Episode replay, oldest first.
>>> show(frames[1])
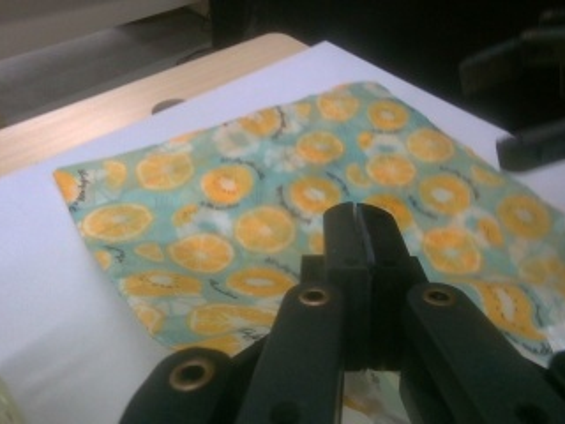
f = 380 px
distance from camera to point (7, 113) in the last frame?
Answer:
It's about 58.1 inches away.
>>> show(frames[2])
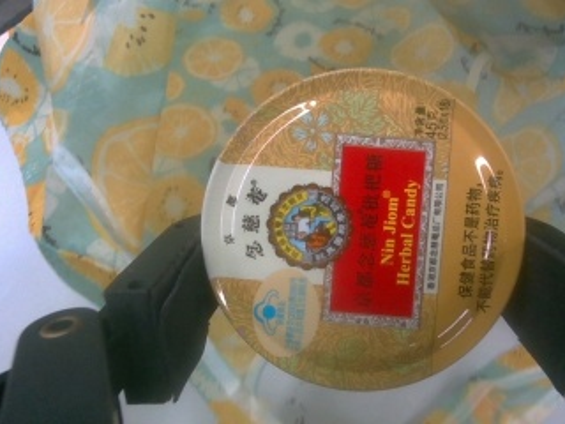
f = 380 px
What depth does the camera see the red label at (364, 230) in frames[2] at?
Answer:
2.8 inches or so.
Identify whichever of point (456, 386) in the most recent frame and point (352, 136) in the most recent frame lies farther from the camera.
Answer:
I'd go with point (456, 386) in the most recent frame.
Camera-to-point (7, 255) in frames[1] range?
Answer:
The depth is 12.0 inches.
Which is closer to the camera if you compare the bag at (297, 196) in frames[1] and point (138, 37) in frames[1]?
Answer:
Closer: the bag at (297, 196) in frames[1]
